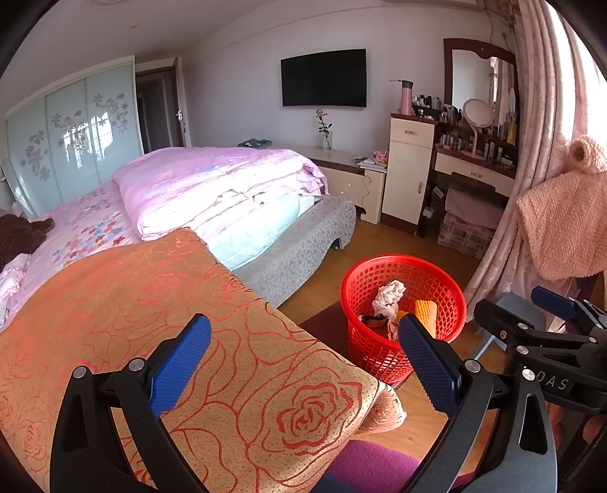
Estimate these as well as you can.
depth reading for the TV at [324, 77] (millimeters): 1610
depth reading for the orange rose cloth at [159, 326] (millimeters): 225
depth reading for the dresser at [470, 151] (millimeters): 1087
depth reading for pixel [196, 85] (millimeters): 2772
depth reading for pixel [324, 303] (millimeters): 1042
